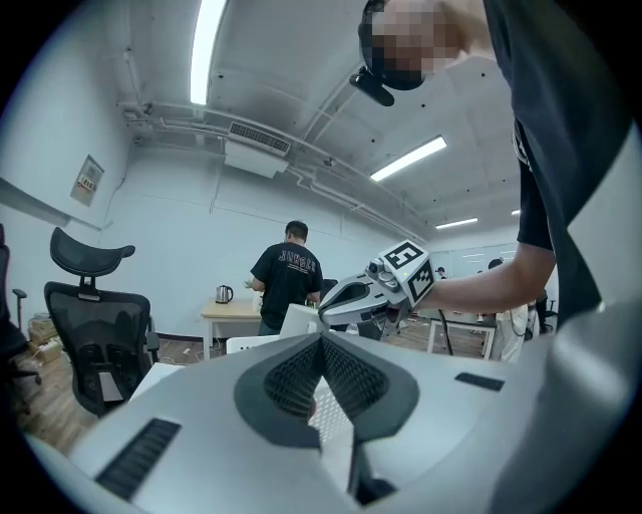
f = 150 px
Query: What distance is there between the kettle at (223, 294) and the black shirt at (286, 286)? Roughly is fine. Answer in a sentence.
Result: That's roughly 1.2 m.
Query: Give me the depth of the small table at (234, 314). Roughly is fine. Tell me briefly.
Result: Approximately 1.3 m.
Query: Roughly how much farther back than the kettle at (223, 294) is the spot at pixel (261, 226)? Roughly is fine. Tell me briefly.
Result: Something like 0.9 m.
